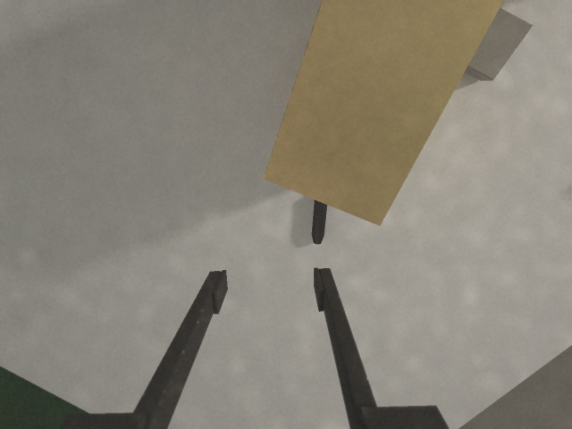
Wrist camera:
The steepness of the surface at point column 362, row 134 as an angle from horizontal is 0°.
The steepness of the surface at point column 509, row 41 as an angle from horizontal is 0°.
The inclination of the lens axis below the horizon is 64°.
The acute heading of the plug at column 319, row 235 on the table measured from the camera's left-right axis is 88°.
